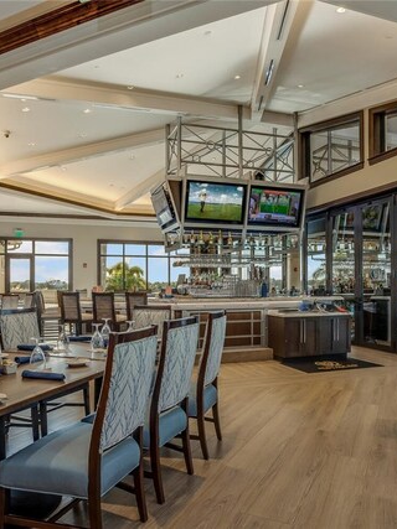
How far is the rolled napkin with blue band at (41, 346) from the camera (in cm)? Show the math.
Edges: (17, 347), (53, 347)
Real size ≈ 28.6 cm
Size in the image = 53 − 17 = 36 px
Focal length ≈ 440 px
Depth = focal length × real size ÷ size in the image = 440 × 28.6 ÷ 36 = 349.6 cm
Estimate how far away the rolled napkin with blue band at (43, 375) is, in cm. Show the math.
Edges: (21, 373), (65, 377)
Real size ≈ 24.7 cm
Size in the image = √((65 − 21)² + (377 − 373)²) = 44 px
Depth = focal length × real size ÷ size in the image = 440 × 24.7 ÷ 44 = 247.0 cm
